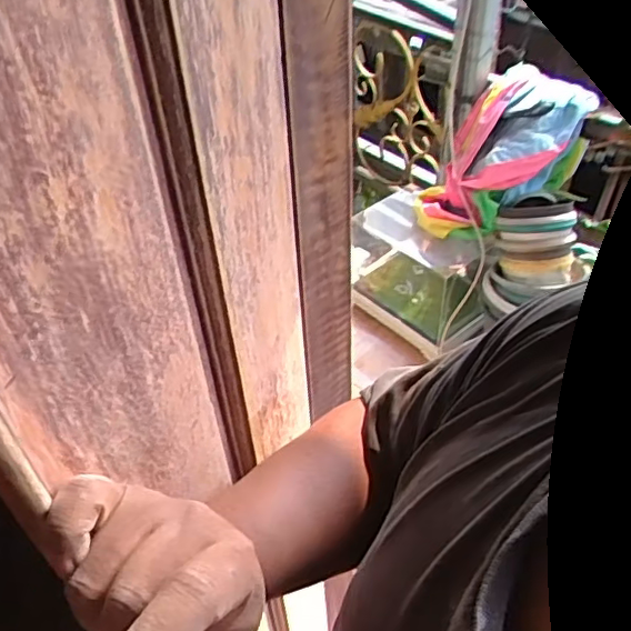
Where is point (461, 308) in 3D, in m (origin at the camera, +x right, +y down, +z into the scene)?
(0.412, -0.020, 1.833)

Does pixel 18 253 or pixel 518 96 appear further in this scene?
pixel 518 96

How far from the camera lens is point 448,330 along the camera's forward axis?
1.847 meters

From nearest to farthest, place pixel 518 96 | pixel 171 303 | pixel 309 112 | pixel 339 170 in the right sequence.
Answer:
1. pixel 171 303
2. pixel 309 112
3. pixel 339 170
4. pixel 518 96

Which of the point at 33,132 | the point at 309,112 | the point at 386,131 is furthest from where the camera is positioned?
the point at 386,131

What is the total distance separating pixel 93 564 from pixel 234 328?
16.5cm

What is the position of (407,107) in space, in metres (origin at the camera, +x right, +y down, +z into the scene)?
(0.319, -0.726, 2.261)

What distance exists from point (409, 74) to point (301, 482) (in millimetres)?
1982

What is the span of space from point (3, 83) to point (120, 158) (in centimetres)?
6.4

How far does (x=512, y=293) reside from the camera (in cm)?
170.0

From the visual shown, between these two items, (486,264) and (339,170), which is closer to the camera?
(339,170)

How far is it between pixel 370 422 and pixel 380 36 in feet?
8.131

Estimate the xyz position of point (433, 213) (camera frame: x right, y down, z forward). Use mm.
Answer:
(328, -282, 1798)

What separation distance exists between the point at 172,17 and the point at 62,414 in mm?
166

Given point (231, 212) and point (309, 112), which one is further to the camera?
point (309, 112)

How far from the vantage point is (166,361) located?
1.083 ft

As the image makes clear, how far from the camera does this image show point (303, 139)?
17.56 inches

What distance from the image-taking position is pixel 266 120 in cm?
36.0

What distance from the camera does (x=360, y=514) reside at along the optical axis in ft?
1.382

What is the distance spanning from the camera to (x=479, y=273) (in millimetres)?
1801

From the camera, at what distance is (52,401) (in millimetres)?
256

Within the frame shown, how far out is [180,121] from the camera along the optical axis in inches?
11.38

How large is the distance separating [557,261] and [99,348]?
5.237 feet
